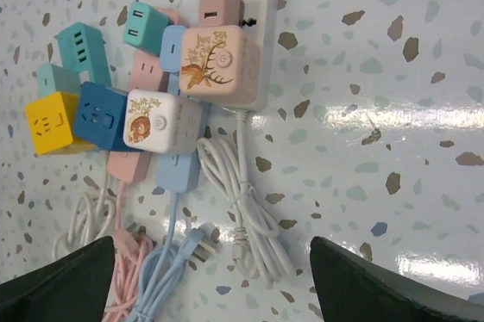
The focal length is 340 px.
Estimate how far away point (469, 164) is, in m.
0.29
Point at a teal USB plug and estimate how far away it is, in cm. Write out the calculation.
Position in the image: (53, 77)
Endpoints: (38, 81), (79, 76)
Size in pixels = √((79 − 38)² + (81 − 76)²) = 41 px
True size ≈ 4.8 cm
Distance = focal length × true size / size in pixels = 340 × 4.8 / 41 = 39.8 cm
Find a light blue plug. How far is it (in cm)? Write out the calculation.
Position in the image: (80, 41)
Endpoints: (62, 60), (104, 52)
Size in pixels = √((104 − 62)² + (60 − 52)²) = 43 px
True size ≈ 5.5 cm
Distance = focal length × true size / size in pixels = 340 × 5.5 / 43 = 43.5 cm
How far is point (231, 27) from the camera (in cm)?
27.4
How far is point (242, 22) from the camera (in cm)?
32.7
